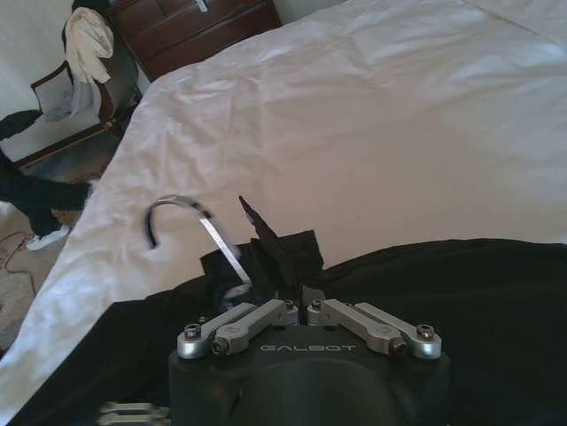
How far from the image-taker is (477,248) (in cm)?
35.0

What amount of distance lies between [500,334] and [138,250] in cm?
55.1

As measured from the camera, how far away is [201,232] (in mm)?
595

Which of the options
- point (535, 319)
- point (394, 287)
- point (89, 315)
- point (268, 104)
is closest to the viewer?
point (535, 319)

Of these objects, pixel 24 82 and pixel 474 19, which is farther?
pixel 24 82

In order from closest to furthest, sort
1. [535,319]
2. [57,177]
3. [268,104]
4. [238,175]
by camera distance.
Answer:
[535,319] < [238,175] < [268,104] < [57,177]

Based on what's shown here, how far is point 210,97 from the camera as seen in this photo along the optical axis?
107.8 centimetres

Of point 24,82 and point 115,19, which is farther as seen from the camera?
point 24,82

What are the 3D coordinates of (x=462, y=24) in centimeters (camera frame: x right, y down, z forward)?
(41.3, -42.8, 77.4)

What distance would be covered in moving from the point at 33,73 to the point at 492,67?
387.6 centimetres

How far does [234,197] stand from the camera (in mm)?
632

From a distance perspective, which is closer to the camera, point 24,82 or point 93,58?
point 93,58

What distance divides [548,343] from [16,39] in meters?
4.065

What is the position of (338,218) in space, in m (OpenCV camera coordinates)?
(0.087, 0.006, 0.504)

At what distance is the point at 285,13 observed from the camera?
3.014 metres

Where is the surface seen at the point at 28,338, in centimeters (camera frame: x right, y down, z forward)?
(-43.0, 21.3, 59.1)

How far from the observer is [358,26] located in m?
1.028

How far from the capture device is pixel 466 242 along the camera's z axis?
37.0cm

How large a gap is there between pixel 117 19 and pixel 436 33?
2592 millimetres

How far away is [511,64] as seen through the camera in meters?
0.575

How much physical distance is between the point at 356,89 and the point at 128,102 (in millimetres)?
2658

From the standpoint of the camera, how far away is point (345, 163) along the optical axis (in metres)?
0.577

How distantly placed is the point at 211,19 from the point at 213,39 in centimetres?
14.4
